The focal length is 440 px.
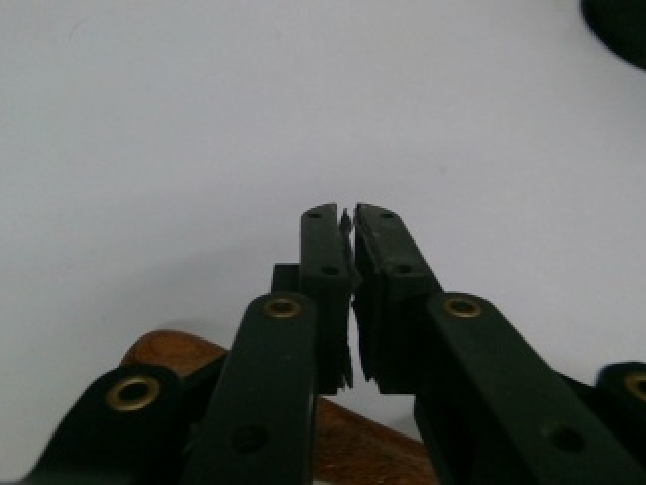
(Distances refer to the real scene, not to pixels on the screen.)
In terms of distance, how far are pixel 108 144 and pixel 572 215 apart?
204 mm

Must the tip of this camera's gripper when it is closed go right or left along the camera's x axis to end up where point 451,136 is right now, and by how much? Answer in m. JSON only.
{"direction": "right", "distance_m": 0.052}

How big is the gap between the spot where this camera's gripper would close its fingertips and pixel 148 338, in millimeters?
71

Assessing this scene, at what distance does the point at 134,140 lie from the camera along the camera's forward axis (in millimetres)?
177

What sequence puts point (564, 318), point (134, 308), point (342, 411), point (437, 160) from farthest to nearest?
point (437, 160), point (564, 318), point (134, 308), point (342, 411)

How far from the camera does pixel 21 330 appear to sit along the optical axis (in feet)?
0.46

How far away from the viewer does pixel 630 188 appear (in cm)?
21.3

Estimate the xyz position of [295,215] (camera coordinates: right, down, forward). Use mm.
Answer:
(-11, -11, 177)

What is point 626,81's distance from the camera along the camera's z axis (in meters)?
0.24

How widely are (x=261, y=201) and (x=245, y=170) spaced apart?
1.5 cm

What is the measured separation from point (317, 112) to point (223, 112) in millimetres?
42

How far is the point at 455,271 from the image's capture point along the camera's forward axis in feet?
0.58

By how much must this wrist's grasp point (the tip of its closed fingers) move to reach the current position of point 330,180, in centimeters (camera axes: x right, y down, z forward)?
(-0.5, -2.8, 7.4)

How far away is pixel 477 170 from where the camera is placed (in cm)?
20.2

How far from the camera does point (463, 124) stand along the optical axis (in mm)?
212

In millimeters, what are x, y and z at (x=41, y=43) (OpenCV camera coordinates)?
(-124, -87, 189)

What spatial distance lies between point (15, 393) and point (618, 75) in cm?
31.8

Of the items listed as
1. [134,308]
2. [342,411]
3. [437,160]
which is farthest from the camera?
[437,160]

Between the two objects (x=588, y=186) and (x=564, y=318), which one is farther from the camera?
(x=588, y=186)

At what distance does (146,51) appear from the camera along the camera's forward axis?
197 mm

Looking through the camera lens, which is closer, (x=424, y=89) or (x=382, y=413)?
(x=382, y=413)

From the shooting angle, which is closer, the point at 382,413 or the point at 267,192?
the point at 382,413

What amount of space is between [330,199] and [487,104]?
102mm

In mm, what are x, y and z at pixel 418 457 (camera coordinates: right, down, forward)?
(27, 60, 122)

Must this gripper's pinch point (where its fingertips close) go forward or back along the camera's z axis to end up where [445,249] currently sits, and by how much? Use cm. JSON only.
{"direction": "forward", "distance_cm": 7.0}

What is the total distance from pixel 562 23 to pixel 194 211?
0.791ft

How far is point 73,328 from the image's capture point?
14.4 centimetres
